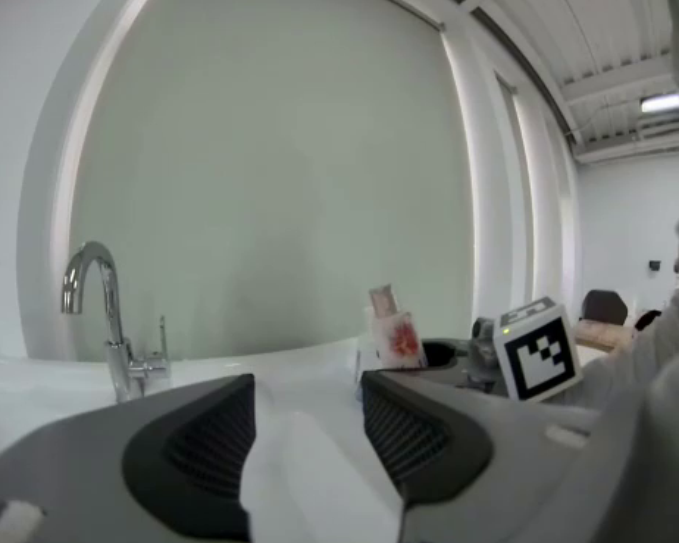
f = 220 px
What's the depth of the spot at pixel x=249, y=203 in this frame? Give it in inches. 20.1
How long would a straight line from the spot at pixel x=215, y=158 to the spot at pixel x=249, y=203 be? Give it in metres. 0.150
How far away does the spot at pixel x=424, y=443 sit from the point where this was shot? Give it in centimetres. 5.8
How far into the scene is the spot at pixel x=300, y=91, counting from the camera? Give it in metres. 0.566
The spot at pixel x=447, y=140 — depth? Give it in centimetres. 90.7
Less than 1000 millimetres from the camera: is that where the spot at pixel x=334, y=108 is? yes
